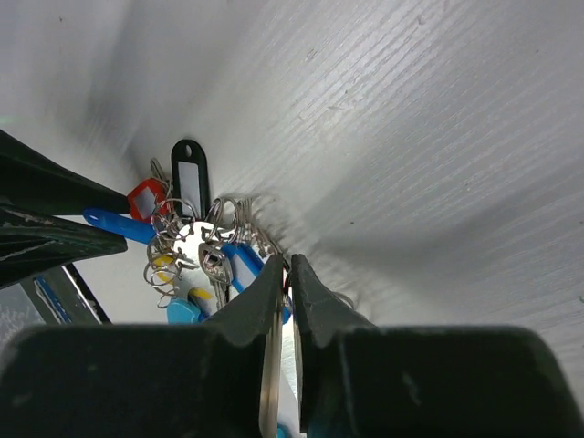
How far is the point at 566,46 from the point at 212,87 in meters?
0.13

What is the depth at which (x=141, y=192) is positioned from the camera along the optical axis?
8.20 inches

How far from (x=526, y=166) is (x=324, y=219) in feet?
0.24

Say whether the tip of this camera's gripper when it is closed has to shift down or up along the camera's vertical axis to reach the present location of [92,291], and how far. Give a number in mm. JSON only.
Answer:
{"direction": "down", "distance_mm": 44}

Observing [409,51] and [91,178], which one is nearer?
[409,51]

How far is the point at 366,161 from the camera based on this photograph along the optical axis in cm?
13.2

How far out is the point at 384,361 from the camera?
0.03 m

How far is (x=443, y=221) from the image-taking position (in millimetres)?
124

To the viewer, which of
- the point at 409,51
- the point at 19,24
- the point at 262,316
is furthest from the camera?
the point at 19,24

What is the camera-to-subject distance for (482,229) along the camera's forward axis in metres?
0.12

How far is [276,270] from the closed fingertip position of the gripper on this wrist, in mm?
30

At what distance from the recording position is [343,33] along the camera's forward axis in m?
0.12

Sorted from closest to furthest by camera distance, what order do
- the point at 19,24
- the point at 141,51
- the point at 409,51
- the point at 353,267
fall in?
the point at 409,51, the point at 353,267, the point at 141,51, the point at 19,24

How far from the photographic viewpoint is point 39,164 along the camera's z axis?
18.0 cm

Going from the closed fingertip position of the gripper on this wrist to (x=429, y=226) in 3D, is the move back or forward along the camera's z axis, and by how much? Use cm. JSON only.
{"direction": "back", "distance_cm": 2.2}

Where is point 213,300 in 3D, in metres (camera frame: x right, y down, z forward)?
(-0.044, 0.046, 0.202)

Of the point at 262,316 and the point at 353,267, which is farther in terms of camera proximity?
the point at 353,267

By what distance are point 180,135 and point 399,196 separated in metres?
0.12

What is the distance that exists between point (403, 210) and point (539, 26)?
0.07 metres

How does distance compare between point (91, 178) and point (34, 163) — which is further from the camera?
point (91, 178)

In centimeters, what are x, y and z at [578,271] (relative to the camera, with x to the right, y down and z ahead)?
(8.7, 1.6, 10.7)

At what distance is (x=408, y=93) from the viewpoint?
0.383 feet

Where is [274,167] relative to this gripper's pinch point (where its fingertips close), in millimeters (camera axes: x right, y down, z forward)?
(-6, -40, 6)

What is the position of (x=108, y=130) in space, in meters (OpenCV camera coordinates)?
(-0.111, -0.054, 0.213)

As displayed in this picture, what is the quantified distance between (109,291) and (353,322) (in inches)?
10.46

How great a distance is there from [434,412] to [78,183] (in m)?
0.21

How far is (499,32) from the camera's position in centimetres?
9.9
